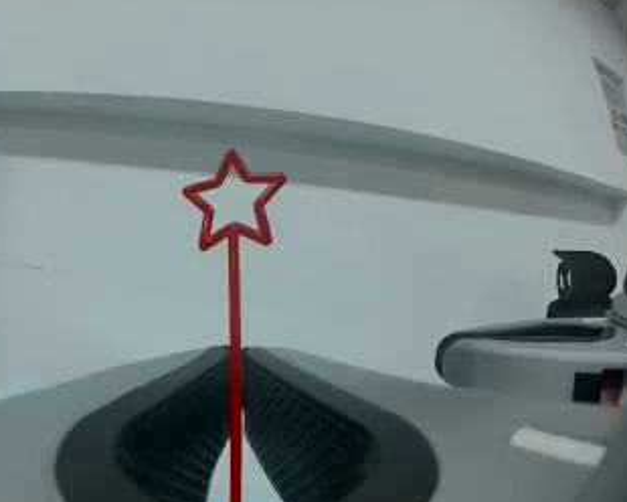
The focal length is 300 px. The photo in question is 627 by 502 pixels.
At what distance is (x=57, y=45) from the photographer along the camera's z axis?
1.758 feet

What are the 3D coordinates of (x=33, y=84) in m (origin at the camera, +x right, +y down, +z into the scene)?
(-0.742, -0.441, 0.520)

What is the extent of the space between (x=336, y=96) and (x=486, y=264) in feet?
2.76

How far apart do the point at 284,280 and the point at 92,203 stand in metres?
0.62

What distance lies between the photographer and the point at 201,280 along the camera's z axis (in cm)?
83.4

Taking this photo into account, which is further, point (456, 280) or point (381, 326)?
point (456, 280)

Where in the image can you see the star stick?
[235,294]

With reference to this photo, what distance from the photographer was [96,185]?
728 millimetres

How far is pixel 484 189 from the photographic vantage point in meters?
1.16

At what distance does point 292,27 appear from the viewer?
0.76 meters

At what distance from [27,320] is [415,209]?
4.267ft

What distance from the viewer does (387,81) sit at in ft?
2.78

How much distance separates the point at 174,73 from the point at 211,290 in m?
0.61

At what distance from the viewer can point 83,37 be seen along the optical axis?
561 millimetres

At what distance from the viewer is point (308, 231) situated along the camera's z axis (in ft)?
3.06

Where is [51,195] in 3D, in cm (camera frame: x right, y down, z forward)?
(-76.9, -14.4, 68.2)

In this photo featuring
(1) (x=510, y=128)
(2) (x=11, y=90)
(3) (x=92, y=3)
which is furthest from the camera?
(1) (x=510, y=128)

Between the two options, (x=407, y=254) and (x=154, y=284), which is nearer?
(x=154, y=284)
